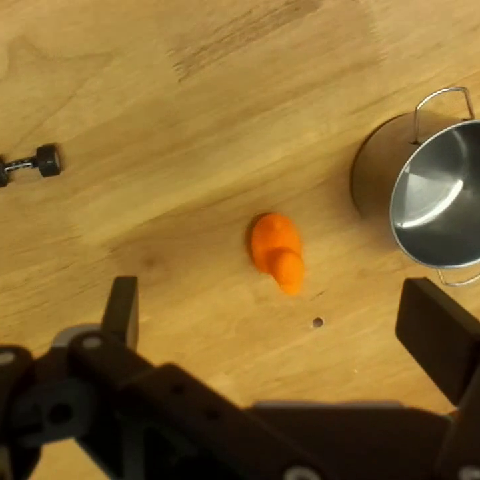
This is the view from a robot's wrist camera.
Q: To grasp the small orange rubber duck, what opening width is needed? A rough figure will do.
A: ~4cm
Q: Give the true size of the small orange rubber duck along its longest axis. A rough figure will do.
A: ~5cm
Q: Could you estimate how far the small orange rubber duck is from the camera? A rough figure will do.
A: ~34cm
